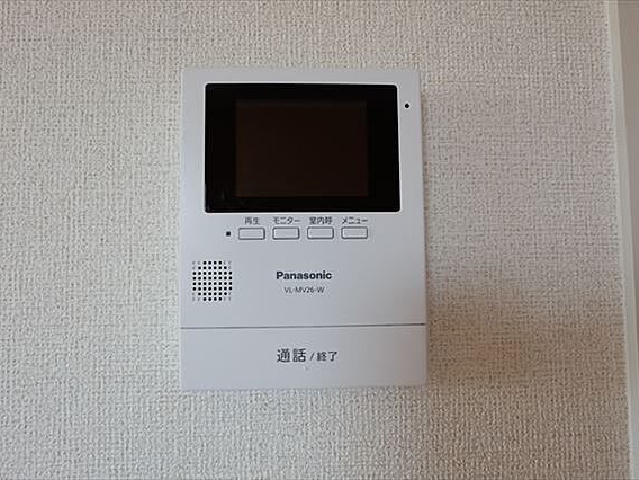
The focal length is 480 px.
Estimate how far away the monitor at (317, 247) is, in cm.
26.9
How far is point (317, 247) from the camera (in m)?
0.257
